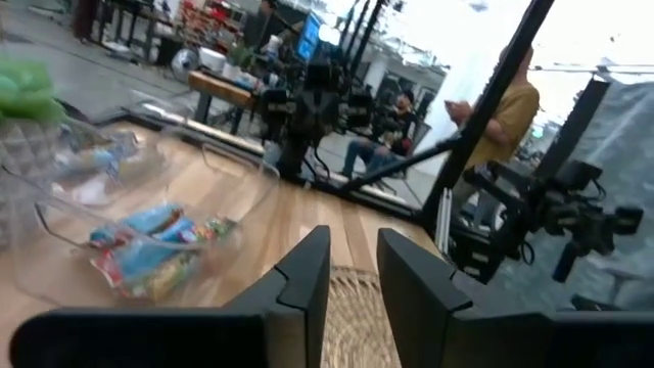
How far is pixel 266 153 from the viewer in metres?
0.77

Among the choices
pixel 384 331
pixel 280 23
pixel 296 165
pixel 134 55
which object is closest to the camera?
pixel 384 331

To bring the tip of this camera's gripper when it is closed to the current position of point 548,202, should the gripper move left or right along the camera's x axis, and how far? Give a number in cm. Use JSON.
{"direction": "right", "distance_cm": 51.2}

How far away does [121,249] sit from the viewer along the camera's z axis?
0.32m

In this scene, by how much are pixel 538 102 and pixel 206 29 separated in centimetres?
420.2

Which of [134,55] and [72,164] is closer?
[72,164]

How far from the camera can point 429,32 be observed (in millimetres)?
4267

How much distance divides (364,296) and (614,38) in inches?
164.69

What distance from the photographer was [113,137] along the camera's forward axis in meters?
0.55

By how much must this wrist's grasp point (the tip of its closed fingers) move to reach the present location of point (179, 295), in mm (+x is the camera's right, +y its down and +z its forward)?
(-155, 86, 208)

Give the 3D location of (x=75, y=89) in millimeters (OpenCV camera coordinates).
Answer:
(-2316, -888, 2977)

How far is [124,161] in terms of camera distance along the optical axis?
488mm

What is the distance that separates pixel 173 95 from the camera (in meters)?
4.10

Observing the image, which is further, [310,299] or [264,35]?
[264,35]

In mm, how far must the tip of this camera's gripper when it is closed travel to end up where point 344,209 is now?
617

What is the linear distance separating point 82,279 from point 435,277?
34.4 centimetres

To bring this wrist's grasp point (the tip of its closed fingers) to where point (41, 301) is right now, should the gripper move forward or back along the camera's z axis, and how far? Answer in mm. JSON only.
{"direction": "forward", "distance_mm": 160}

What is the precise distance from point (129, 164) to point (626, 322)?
1.851 ft

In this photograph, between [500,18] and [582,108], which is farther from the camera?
[500,18]

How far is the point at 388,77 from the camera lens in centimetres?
443.9

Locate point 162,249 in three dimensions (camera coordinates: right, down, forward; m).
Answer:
(-0.172, 0.065, 0.340)

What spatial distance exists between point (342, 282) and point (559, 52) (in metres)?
4.33

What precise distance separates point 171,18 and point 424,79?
358.1 centimetres

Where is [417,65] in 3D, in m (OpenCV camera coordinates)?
(1.159, -1.598, 4.354)

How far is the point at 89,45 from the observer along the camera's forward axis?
463.7 cm

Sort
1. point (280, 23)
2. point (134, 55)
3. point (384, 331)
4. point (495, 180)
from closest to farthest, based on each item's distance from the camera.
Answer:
point (384, 331) < point (495, 180) < point (280, 23) < point (134, 55)

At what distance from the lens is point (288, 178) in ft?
2.48
